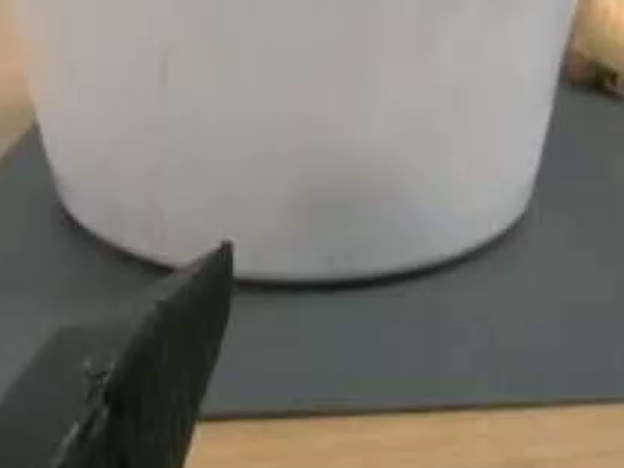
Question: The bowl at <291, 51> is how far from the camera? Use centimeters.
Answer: It's roughly 19.5 centimeters from the lens.

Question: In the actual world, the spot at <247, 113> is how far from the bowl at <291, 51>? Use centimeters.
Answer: approx 1.9 centimeters

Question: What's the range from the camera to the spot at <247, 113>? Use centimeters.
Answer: Looks like 20.4 centimeters.

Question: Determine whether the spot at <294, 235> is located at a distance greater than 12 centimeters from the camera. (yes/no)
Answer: Yes.

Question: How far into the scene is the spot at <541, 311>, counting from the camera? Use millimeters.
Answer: Its depth is about 218 millimeters.

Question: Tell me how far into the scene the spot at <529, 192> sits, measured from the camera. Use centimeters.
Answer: 26.5 centimeters or so.

